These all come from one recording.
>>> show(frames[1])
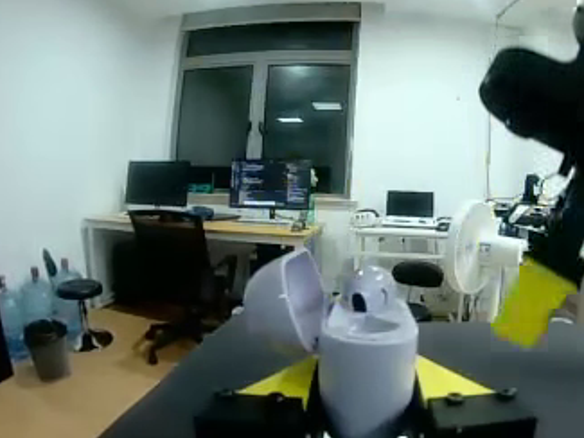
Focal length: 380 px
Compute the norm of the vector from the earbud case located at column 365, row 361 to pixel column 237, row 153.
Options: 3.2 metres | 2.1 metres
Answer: 3.2 metres
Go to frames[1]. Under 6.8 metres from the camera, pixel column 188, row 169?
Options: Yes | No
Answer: Yes
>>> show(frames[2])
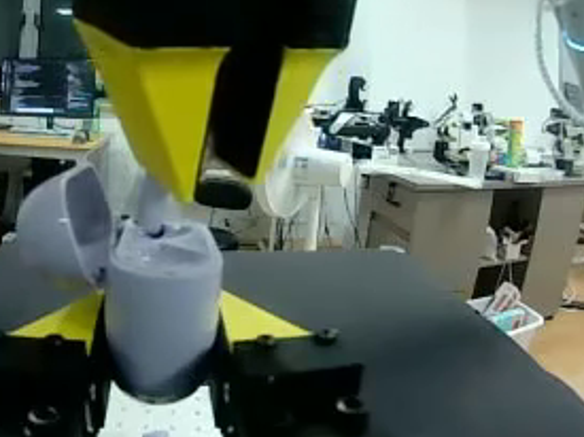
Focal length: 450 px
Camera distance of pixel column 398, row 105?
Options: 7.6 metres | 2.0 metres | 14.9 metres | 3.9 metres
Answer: 2.0 metres
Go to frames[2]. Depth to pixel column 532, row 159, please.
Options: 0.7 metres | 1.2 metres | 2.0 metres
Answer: 2.0 metres
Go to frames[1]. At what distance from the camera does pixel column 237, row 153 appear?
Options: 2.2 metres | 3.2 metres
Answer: 3.2 metres
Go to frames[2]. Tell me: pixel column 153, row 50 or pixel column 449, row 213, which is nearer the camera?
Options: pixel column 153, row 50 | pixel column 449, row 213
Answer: pixel column 153, row 50
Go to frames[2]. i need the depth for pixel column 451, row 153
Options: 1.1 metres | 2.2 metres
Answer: 2.2 metres
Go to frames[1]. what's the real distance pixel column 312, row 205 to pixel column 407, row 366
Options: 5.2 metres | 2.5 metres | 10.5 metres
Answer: 2.5 metres
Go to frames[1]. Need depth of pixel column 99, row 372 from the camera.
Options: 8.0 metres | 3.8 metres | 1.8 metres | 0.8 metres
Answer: 1.8 metres
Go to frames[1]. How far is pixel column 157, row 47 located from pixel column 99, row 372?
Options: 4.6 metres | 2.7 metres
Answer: 2.7 metres
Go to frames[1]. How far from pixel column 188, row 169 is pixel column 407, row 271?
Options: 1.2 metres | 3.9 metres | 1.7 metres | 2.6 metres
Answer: 1.7 metres
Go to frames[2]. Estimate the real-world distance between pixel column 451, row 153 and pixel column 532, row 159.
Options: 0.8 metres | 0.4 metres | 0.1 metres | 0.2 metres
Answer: 0.4 metres
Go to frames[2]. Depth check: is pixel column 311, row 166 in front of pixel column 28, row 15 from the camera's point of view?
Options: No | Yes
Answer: Yes
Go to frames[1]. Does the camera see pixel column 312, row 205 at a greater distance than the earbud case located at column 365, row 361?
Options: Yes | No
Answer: Yes
